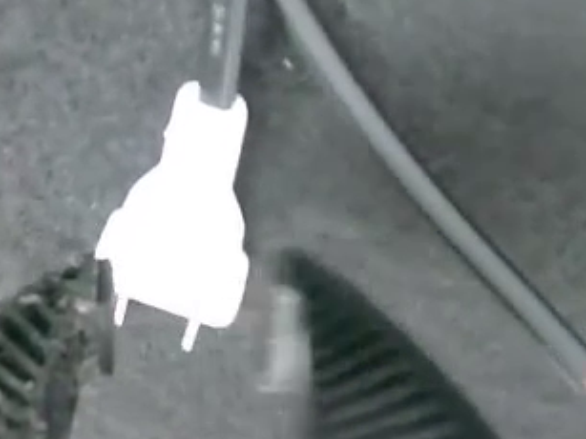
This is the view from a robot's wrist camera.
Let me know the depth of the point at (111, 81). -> approx. 12.4cm
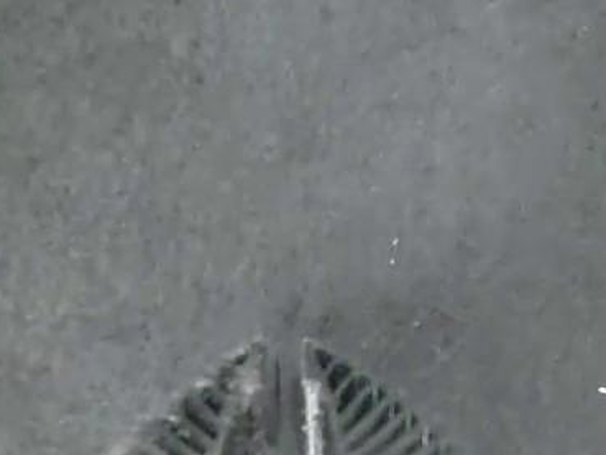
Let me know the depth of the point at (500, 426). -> approx. 14.3cm
